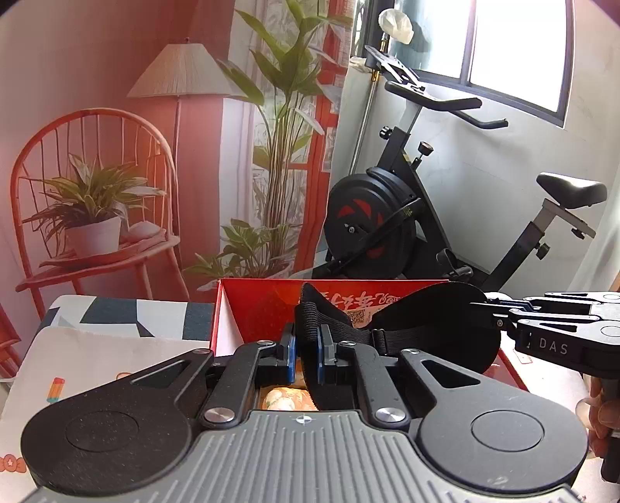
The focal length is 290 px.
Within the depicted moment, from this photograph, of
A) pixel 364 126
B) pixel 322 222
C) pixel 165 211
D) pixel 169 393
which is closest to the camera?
pixel 169 393

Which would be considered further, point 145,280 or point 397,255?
point 397,255

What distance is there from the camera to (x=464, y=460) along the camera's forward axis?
41 millimetres

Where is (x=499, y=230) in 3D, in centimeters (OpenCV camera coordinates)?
(79.2, -12.3, 98.3)

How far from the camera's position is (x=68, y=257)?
0.519 m

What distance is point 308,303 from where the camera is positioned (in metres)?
0.161

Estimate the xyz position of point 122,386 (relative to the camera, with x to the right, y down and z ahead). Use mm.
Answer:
(-50, 35, 63)

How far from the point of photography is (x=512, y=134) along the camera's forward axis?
83.7 cm

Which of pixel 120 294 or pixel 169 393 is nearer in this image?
pixel 169 393

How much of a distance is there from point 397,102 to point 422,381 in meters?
1.424

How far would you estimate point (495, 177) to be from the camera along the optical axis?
3.118 ft

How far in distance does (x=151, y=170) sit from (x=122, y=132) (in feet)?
0.387

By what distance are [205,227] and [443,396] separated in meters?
0.761

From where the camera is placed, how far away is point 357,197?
3.898 ft

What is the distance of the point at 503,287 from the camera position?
1011 millimetres

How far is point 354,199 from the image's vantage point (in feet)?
3.939

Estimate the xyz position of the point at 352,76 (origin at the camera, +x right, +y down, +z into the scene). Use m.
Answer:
(0.225, -0.871, 1.159)

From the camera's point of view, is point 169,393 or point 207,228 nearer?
point 169,393

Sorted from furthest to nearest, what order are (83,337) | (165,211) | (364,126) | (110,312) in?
(364,126), (165,211), (110,312), (83,337)

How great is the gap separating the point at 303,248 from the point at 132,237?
0.594 metres

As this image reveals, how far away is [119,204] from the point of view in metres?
0.558

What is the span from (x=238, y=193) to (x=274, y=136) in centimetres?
18.6

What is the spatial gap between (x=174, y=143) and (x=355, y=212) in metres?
0.822
